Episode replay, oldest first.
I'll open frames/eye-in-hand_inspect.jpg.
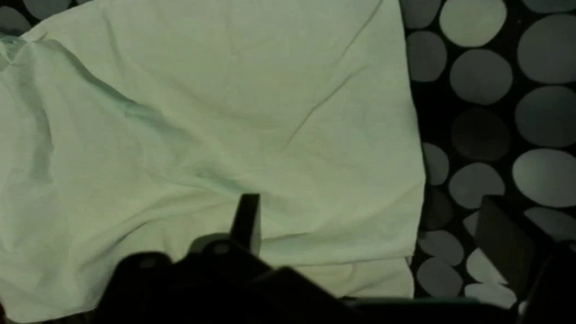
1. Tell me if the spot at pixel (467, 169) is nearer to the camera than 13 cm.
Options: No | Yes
No
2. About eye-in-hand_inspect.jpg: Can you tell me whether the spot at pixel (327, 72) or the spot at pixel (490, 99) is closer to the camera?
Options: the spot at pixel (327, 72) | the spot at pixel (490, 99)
the spot at pixel (490, 99)
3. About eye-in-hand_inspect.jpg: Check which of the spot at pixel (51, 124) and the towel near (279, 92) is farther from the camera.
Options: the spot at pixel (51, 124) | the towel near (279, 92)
the spot at pixel (51, 124)
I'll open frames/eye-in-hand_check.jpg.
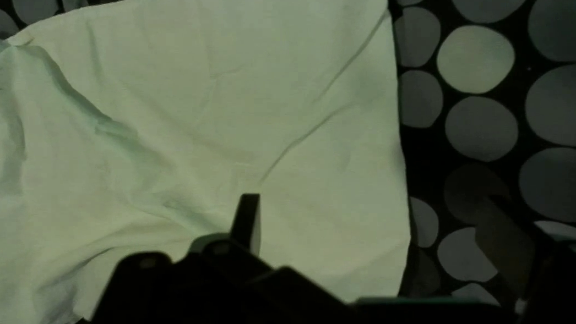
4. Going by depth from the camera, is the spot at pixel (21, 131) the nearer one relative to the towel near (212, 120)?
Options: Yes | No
No
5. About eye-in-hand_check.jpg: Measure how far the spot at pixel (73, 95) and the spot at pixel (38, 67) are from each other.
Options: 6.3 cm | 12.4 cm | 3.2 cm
6.3 cm
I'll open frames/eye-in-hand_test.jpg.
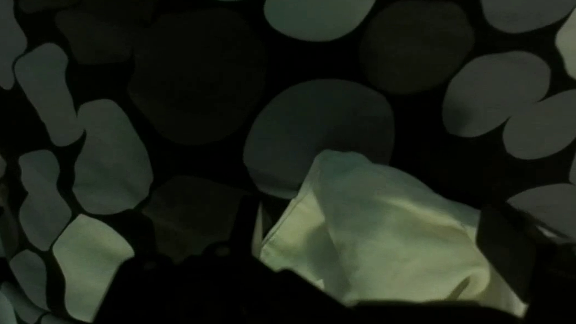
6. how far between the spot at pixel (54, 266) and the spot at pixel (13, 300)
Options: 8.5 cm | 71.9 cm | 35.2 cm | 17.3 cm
8.5 cm
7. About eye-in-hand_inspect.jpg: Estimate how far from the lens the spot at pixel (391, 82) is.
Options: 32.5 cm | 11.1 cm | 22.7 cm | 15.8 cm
32.5 cm
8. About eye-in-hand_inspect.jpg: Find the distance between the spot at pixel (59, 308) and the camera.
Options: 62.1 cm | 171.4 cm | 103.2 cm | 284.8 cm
62.1 cm
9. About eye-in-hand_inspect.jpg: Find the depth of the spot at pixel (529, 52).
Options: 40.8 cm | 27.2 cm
27.2 cm
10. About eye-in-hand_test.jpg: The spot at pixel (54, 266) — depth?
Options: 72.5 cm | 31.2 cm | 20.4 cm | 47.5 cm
31.2 cm
